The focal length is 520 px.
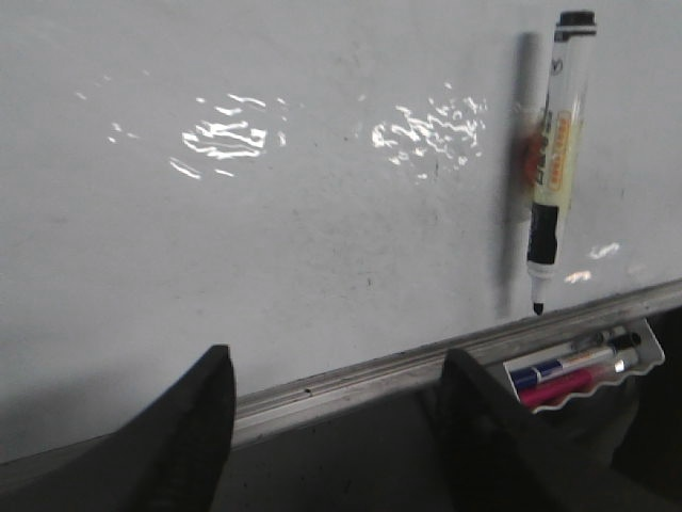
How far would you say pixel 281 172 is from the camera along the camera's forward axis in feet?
0.598

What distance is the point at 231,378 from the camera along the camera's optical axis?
0.104 m

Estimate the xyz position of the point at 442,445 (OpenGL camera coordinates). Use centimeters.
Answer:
(2.1, -4.4, -11.1)

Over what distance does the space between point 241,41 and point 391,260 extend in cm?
10.2

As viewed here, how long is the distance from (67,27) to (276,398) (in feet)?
0.479

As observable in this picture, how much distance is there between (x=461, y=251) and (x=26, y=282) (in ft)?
0.543

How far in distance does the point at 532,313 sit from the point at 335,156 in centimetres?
14.6

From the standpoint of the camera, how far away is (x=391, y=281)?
22.0 cm

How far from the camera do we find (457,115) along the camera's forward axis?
211 mm

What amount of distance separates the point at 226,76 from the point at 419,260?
0.358 feet

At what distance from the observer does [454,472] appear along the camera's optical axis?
10.3 centimetres

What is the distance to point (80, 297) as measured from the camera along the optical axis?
163 millimetres

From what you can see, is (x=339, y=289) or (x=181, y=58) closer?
(x=181, y=58)

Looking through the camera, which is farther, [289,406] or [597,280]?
[597,280]

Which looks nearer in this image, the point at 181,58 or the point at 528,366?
the point at 181,58

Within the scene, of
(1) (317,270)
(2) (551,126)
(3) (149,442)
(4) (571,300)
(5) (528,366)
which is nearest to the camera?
(3) (149,442)

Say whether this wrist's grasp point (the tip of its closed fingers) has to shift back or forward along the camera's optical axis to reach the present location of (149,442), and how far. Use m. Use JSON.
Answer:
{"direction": "back", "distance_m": 0.041}

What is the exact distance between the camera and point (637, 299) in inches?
12.54

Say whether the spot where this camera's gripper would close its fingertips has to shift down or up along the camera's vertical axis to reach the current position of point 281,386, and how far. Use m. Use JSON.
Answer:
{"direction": "down", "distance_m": 0.027}

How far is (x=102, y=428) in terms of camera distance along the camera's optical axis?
7.04 inches

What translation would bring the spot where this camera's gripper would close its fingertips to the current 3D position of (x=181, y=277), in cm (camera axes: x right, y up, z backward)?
(-5.3, 1.9, -6.0)

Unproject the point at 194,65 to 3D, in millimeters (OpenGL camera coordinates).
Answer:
(-44, 51, -159)

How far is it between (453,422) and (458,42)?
5.87 inches

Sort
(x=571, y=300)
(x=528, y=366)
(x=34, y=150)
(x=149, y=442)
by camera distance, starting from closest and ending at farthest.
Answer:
(x=149, y=442) < (x=34, y=150) < (x=571, y=300) < (x=528, y=366)

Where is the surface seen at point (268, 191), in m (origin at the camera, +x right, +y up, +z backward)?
(-0.026, 0.015, -0.182)

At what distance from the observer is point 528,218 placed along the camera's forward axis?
0.248m

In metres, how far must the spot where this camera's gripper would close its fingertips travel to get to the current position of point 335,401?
0.113
